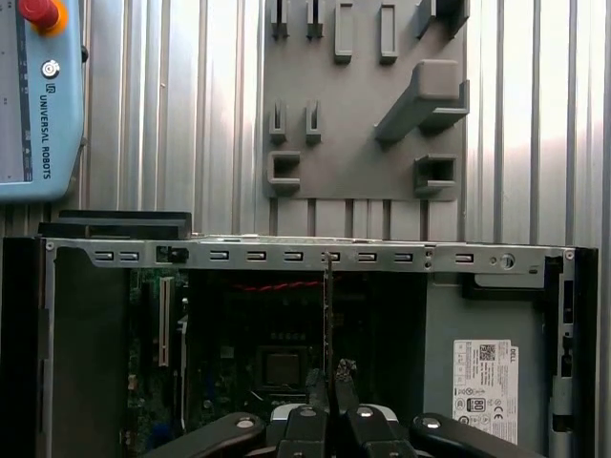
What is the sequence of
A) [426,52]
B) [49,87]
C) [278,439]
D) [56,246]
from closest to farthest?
[278,439] → [56,246] → [49,87] → [426,52]

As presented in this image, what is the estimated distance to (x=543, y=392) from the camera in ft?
0.793

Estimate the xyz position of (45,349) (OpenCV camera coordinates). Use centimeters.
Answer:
(-15.7, 7.0, 22.7)

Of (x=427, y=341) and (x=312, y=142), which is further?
(x=312, y=142)

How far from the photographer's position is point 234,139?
1.292ft

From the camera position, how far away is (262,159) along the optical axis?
39.4 cm

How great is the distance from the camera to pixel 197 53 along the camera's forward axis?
15.50 inches

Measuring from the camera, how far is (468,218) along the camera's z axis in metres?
0.398

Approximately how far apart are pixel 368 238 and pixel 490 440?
30.2 cm

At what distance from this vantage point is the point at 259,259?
225mm

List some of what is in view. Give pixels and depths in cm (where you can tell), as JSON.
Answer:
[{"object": "ram", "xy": [329, 305]}, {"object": "teach pendant", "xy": [38, 95], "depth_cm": 35.2}]

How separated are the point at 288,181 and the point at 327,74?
0.128 m

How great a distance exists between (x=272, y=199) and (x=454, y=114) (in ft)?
0.644

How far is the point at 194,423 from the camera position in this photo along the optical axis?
14.83 inches

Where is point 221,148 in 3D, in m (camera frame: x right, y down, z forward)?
(-0.087, -0.089, 0.394)

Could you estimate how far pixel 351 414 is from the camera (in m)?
0.113

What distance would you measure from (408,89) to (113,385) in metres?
0.365
